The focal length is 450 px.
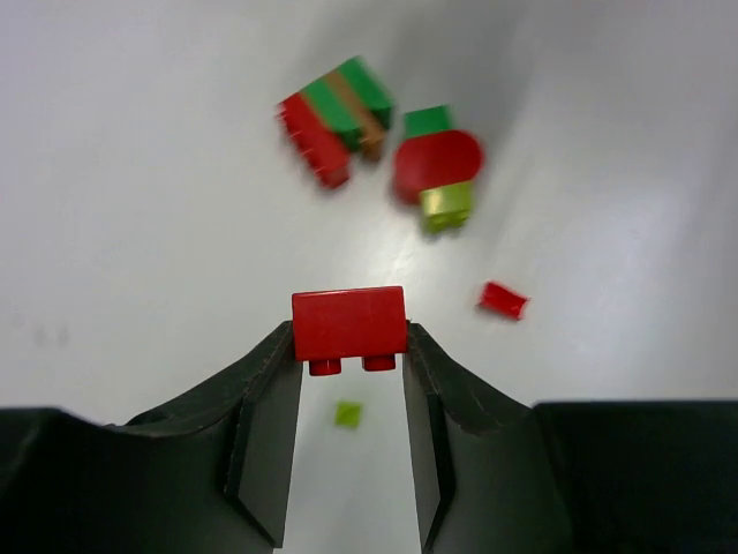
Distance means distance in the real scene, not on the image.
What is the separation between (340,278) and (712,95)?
0.314m

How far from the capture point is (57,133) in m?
0.346

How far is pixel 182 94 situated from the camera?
1.148 feet

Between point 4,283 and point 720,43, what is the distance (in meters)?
0.570

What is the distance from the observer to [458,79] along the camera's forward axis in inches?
13.69

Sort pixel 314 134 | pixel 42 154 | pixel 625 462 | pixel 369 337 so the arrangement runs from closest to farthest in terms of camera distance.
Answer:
pixel 625 462 → pixel 369 337 → pixel 314 134 → pixel 42 154

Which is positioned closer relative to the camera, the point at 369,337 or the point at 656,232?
the point at 369,337

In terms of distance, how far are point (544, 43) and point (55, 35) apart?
1.283 ft

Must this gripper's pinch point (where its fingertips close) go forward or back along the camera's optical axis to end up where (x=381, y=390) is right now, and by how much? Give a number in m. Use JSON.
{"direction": "forward", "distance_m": 0.159}

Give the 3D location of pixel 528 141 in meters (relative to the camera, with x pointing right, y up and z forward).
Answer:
(0.116, 0.102, 0.337)

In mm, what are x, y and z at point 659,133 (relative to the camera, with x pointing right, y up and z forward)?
(215, 108, 336)

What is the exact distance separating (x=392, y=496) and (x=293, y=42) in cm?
34.4

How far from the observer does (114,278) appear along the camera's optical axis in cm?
32.5

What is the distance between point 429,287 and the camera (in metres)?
0.320

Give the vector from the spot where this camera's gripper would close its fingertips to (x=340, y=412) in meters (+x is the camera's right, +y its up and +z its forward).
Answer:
(-0.015, -0.073, 0.156)

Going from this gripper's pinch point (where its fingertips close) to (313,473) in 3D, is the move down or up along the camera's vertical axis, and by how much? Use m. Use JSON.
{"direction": "down", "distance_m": 0.112}

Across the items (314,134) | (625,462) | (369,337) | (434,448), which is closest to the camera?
(625,462)

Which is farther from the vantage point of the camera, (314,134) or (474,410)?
(314,134)

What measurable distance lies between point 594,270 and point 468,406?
0.918 ft

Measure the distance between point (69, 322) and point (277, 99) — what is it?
0.223 meters

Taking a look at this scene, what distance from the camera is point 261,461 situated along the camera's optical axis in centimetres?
9.0

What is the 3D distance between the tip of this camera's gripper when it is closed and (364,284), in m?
0.172

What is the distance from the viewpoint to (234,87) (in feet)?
1.148

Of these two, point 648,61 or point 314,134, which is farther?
point 648,61

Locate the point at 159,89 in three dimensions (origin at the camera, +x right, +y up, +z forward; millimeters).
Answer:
(-167, 147, 351)

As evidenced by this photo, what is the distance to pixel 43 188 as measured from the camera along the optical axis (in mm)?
338

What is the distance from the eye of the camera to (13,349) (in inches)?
12.50
